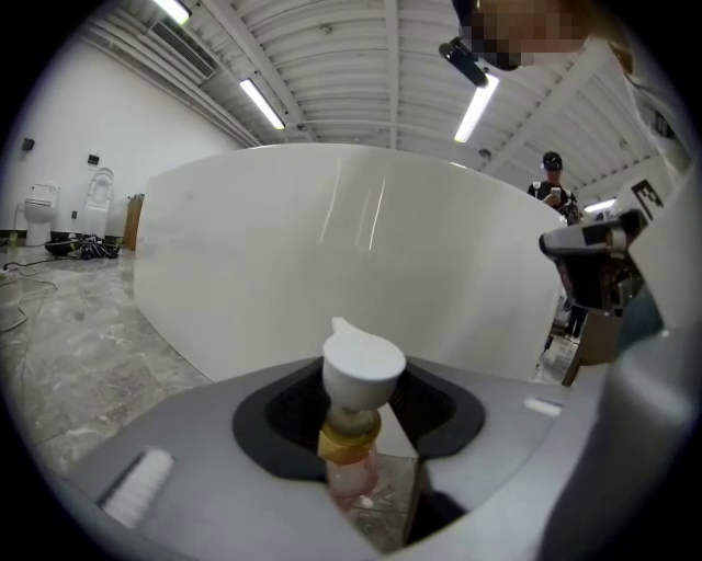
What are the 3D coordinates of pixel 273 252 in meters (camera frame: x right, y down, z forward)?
(-0.269, -0.091, 0.513)

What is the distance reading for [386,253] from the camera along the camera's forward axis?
0.483 meters

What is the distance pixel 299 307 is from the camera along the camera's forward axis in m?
0.506

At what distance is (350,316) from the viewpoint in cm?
49.5

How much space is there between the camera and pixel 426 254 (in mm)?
475

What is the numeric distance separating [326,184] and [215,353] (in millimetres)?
785

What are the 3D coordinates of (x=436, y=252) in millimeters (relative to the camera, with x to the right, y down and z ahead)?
(247, -84, 473)

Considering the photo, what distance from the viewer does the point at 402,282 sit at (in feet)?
1.578

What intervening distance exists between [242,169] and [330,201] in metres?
0.405

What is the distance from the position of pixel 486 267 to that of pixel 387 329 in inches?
15.16

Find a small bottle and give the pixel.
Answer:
[353,422]

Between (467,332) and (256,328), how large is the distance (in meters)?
0.719

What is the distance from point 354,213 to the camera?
488 millimetres

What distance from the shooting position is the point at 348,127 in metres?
2.431

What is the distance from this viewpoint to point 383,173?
47.3 cm

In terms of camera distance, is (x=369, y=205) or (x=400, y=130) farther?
(x=400, y=130)

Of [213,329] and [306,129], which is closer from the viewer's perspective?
[213,329]
